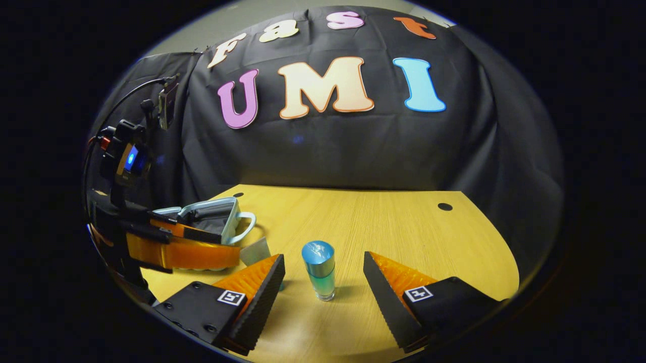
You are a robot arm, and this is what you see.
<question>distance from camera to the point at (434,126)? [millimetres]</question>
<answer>463 millimetres from the camera.</answer>
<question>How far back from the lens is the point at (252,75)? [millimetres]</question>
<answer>About 510 millimetres.</answer>
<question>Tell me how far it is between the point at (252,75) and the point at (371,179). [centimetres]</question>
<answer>Estimated: 74.7 centimetres.</answer>
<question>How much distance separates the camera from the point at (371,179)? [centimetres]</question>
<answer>Around 62.4 centimetres.</answer>
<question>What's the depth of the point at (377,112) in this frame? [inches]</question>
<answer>About 19.9 inches from the camera.</answer>
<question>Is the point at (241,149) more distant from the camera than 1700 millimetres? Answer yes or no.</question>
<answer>no</answer>
